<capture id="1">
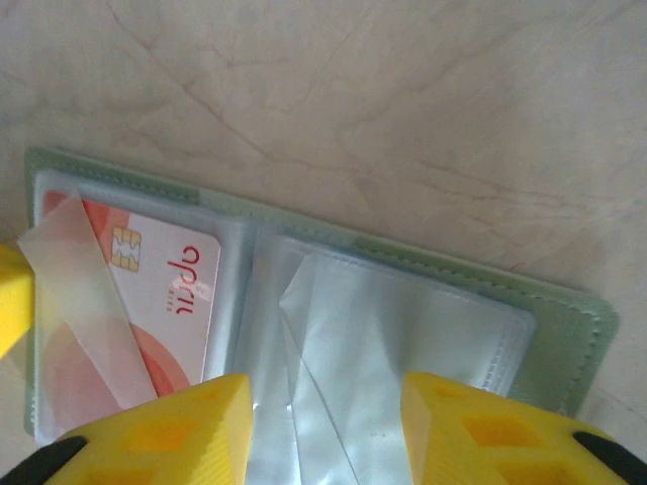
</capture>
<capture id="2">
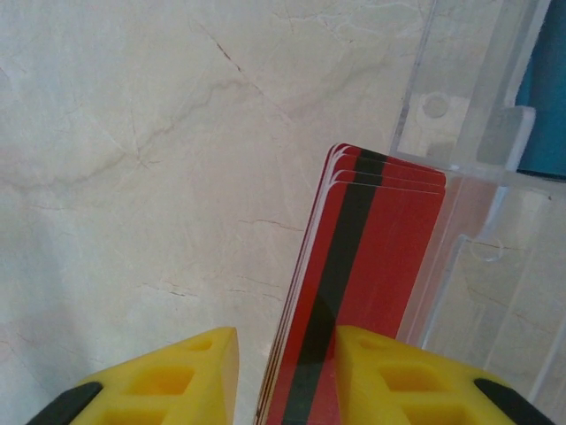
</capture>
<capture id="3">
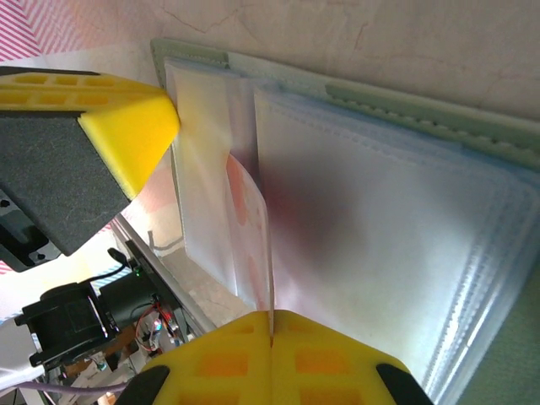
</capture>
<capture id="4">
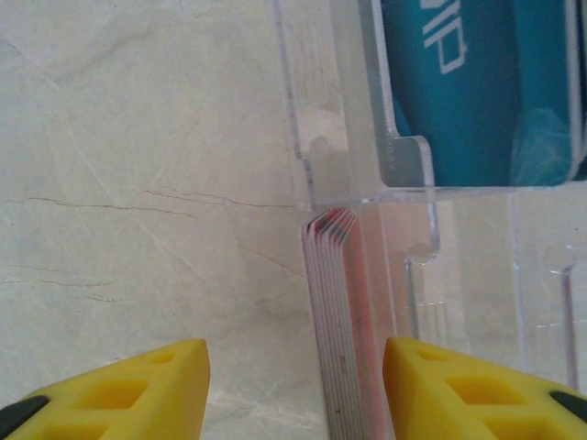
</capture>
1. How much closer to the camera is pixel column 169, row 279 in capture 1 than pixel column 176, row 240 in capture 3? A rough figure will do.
15 cm
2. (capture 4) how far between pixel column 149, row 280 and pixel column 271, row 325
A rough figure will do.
Roughly 5 cm
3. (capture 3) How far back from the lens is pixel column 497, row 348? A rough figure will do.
Roughly 6 cm
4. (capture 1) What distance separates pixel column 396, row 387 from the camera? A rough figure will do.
Roughly 10 cm
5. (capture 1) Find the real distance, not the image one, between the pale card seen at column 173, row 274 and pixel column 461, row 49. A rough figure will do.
Roughly 9 cm
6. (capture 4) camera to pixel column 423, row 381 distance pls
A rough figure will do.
Roughly 7 cm
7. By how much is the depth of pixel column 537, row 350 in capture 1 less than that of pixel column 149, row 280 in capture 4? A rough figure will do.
4 cm
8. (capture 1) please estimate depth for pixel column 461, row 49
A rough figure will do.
Roughly 8 cm
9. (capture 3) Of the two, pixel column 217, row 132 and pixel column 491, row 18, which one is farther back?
Pixel column 217, row 132
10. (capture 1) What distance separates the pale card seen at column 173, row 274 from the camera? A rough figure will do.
Roughly 11 cm
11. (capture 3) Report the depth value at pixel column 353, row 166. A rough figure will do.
Roughly 7 cm
